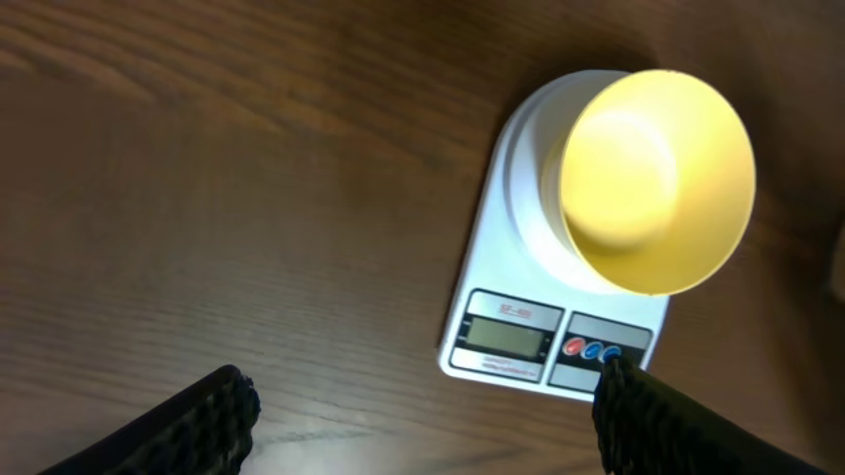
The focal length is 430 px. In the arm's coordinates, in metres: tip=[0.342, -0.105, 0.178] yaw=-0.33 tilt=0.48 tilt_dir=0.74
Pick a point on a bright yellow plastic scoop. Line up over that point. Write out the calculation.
Bright yellow plastic scoop: at (655, 189)
Spot straight below the gripper: (352, 278)
Gap right in the picture ≈ 0.188 m
Gap up in the picture ≈ 0.060 m
Picture right, in the arm's axes = (cos(yaw), sin(yaw)) = (cos(-0.33), sin(-0.33)) = (0.946, -0.324)
Picture up, in the arm's axes = (-sin(yaw), cos(yaw)) = (0.324, 0.946)
Move = gap right × picture right + gap up × picture up = 0.188 × (0.946, -0.324) + 0.060 × (0.324, 0.946) = (0.197, -0.004) m
Goal = tip + move = (0.342, -0.105) + (0.197, -0.004) = (0.539, -0.109) m
Distance to move = √(0.197² + (-0.004)²) = 0.197 m
Lined up before the move (within 0.02 m)? 0.197 ≥ 0.02, so no
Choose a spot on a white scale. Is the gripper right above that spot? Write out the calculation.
White scale: at (541, 318)
Spot straight below the gripper: (352, 278)
Gap right in the picture ≈ 0.123 m
Gap up in the picture ≈ -0.026 m
Picture right, in the arm's axes = (cos(yaw), sin(yaw)) = (cos(-0.33), sin(-0.33)) = (0.946, -0.324)
Picture up, in the arm's axes = (-sin(yaw), cos(yaw)) = (0.324, 0.946)
Move = gap right × picture right + gap up × picture up = 0.123 × (0.946, -0.324) + (-0.026) × (0.324, 0.946) = (0.108, -0.064) m
Goal = tip + move = (0.342, -0.105) + (0.108, -0.064) = (0.450, -0.169) m
Distance to move = √(0.108² + (-0.064)²) = 0.126 m
Lined up (within 0.02 m)? 0.126 ≥ 0.02, so no
